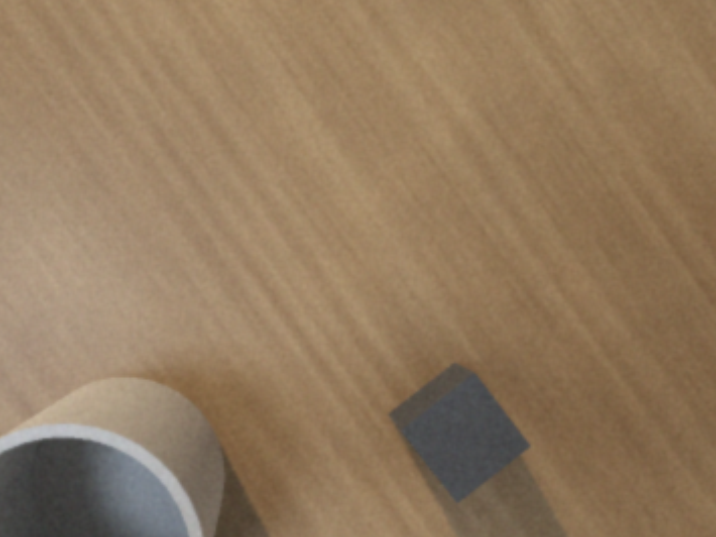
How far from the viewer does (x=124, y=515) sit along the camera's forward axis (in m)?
0.268

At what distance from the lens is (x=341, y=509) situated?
0.280m

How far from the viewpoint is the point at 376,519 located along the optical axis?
0.281 m

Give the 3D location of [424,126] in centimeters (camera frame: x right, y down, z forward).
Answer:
(2.2, -4.6, 28.3)

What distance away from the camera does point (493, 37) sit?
28.5cm

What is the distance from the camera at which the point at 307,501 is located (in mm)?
279

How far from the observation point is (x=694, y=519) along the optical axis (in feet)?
0.959

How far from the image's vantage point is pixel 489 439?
25.6cm

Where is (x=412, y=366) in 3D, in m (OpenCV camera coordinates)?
(0.018, 0.033, 0.282)

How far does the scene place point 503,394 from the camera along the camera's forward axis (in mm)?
285
